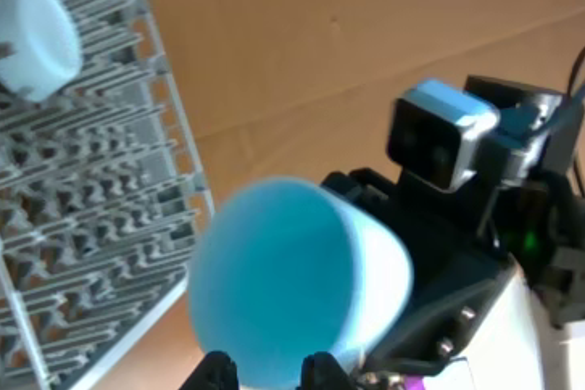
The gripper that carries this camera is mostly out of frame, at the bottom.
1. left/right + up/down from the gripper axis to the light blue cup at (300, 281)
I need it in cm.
right 1.2 centimetres, down 3.1 centimetres
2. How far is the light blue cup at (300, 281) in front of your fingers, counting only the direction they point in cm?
around 7.3 centimetres
